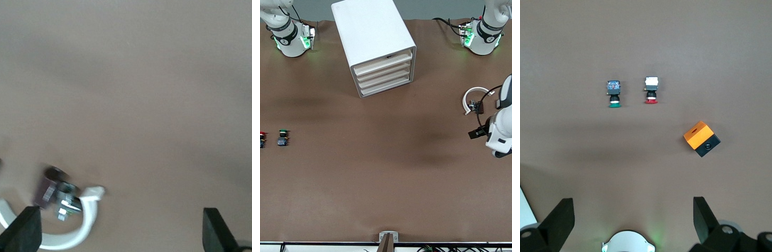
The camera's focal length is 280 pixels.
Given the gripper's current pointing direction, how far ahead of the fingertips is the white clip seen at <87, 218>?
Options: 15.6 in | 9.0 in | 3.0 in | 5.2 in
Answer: 9.0 in
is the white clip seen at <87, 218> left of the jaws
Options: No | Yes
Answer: Yes
